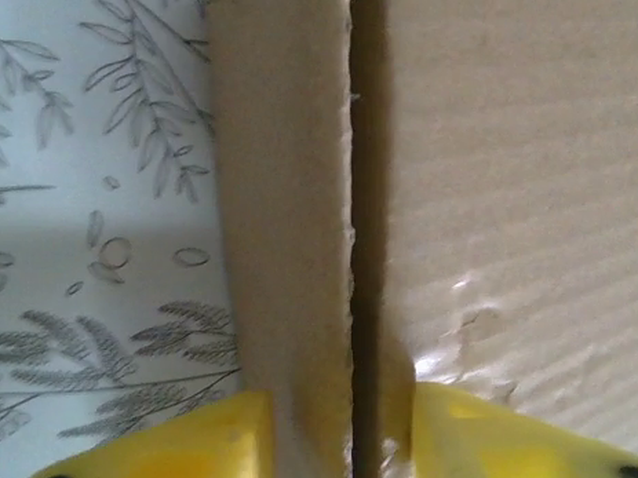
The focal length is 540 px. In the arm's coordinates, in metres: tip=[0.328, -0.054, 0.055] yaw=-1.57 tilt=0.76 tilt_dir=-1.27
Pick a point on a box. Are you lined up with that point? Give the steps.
Box: at (556, 204)
Going straight down, the gripper lands at: (343, 414)
Error right in the picture ≈ 0.048 m
Error up in the picture ≈ 0.032 m
Picture right, in the arm's axes = (cos(yaw), sin(yaw)) = (cos(-1.57), sin(-1.57)) = (0.001, -1.000)
Picture up, in the arm's axes = (-sin(yaw), cos(yaw)) = (1.000, 0.001)
Move = error right * picture right + error up * picture up = 0.048 * (0.001, -1.000) + 0.032 * (1.000, 0.001) = (0.032, -0.048) m
Target = tip + move = (0.328, -0.054) + (0.032, -0.048) = (0.360, -0.102) m
Length of the move = sqrt(0.032^2 + (-0.048)^2) = 0.058 m
Lined up (within 0.02 m)? 0.058 >= 0.02, so no
